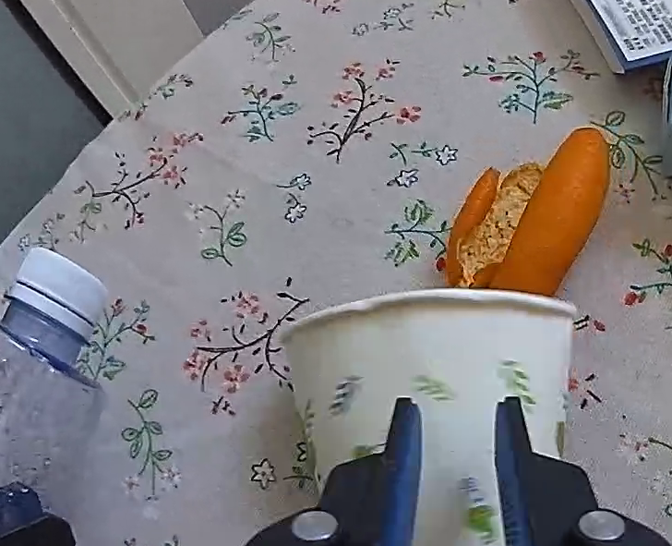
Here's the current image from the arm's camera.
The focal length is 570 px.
From the viewpoint of this photo, the spot at (261, 24) is 307 mm away.
Of the two, the spot at (440, 122) and the spot at (624, 398), the one nearest the camera is the spot at (624, 398).
The camera is separated from the spot at (10, 422) by 137 mm.
In camera coordinates, the spot at (438, 126) has a depth of 229 mm.
The z-distance from the camera to the spot at (642, 467) is 145 mm.
In this image, the depth of the spot at (428, 221) is roughly 209 mm.
